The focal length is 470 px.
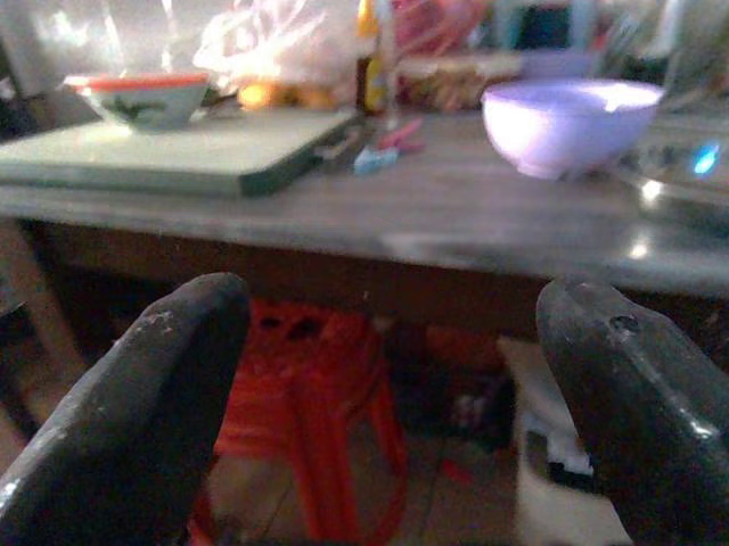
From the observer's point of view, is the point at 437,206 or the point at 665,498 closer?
the point at 665,498

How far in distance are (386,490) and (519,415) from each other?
0.963 ft

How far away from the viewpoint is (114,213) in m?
0.366

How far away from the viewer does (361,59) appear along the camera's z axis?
631mm

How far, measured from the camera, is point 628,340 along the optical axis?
6.9cm

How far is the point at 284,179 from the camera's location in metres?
0.420

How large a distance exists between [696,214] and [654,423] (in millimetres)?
267

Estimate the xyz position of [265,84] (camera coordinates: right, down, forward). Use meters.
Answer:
(-0.141, -0.256, 0.624)

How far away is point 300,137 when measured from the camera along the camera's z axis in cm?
49.0

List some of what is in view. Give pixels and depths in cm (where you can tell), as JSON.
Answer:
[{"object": "patterned bowl", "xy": [137, 97], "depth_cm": 49.3}, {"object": "red stool", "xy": [319, 377], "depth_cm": 56.5}, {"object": "green board", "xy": [171, 148]}]

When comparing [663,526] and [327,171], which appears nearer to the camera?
[663,526]

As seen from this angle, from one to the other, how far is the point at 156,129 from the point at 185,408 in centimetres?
54.2

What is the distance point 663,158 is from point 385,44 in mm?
429

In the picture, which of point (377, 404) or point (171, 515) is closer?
point (171, 515)

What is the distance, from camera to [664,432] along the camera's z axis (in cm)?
6.1

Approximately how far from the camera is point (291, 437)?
576mm

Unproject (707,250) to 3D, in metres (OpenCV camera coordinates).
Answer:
(0.199, -0.013, 0.270)

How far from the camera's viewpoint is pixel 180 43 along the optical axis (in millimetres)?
721
